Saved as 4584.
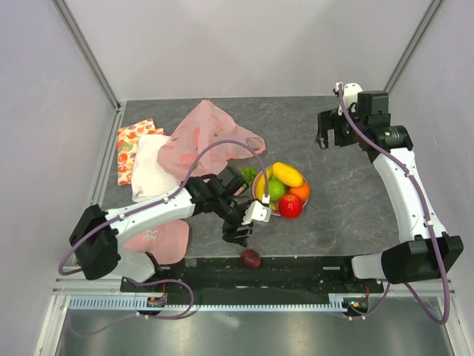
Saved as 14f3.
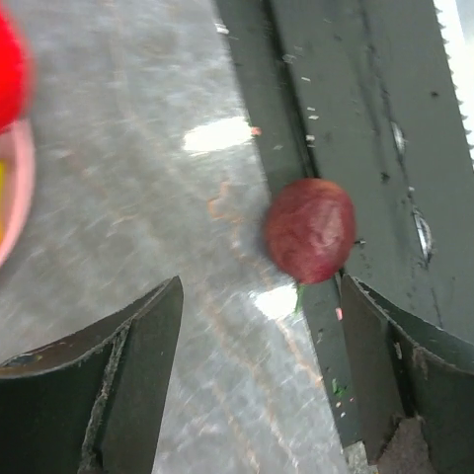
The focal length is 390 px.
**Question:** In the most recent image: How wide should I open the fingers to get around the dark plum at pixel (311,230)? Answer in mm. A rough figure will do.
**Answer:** 60 millimetres

